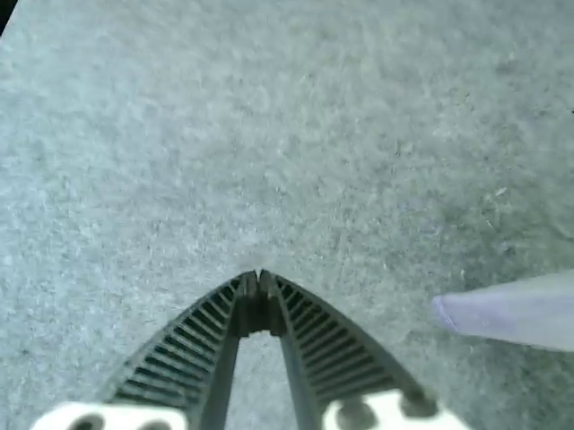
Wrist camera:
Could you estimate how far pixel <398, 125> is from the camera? 28.3 cm
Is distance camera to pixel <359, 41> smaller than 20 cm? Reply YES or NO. NO
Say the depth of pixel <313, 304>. 11.3 cm
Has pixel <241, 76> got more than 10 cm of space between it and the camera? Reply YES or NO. YES
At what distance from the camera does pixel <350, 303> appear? 26.8 cm
